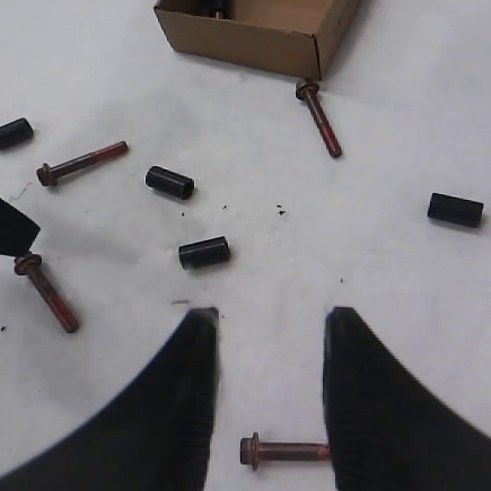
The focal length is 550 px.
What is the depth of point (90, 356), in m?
0.38
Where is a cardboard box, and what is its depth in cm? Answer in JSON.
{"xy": [244, 44], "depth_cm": 46.9}
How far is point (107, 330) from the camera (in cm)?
39.2
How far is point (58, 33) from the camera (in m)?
0.55
